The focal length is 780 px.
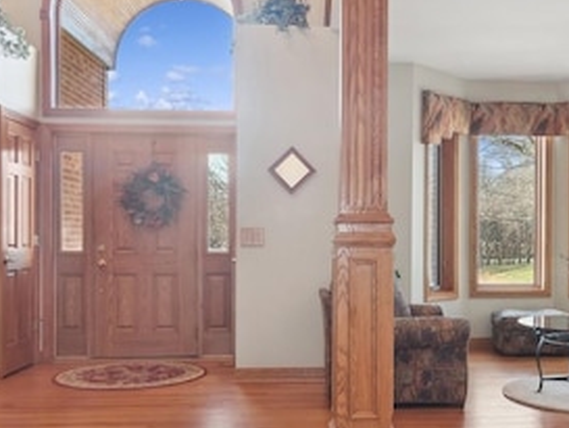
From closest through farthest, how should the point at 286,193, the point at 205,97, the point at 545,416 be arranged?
the point at 545,416, the point at 286,193, the point at 205,97

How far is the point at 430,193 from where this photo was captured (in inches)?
306

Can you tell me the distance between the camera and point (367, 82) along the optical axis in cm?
345

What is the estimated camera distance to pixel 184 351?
703 centimetres

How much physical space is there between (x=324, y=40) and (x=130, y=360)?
321 cm

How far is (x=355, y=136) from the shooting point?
3443mm

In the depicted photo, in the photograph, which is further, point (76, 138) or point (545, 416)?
point (76, 138)

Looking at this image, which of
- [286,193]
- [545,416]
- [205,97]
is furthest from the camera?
[205,97]

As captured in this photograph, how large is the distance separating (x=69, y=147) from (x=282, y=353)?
2697 millimetres

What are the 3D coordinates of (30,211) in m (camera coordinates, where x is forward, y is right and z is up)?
(6.85, -2.10, 0.00)

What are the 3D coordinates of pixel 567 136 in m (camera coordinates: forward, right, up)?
(7.91, 2.94, 0.80)

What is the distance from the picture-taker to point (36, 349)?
6.93 meters

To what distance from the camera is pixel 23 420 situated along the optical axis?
4.74 m

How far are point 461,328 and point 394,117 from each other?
2.98 meters

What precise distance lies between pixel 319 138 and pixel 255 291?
130cm

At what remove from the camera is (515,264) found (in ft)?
26.3

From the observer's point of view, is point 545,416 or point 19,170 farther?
point 19,170

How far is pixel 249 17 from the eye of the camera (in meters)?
6.50

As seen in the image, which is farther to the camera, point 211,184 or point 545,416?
point 211,184

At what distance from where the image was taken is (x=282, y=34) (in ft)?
20.6

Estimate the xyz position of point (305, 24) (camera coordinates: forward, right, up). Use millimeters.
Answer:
(6325, 183, 1477)

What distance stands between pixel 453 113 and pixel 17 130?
3.92m

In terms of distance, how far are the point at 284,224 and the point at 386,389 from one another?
2.91 meters
